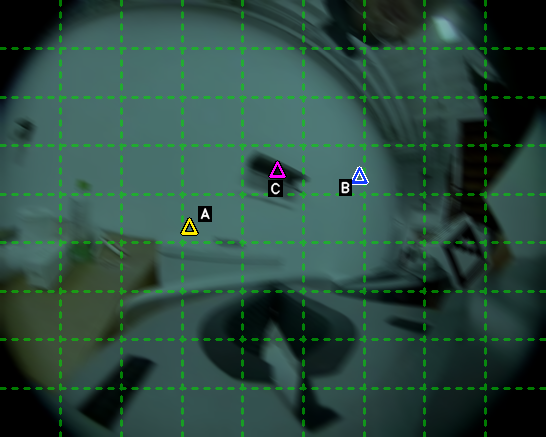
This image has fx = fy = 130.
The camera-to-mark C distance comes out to 599 millimetres.
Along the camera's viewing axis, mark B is 1071 millimetres out.
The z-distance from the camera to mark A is 474 millimetres.
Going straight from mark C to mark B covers 967 millimetres.
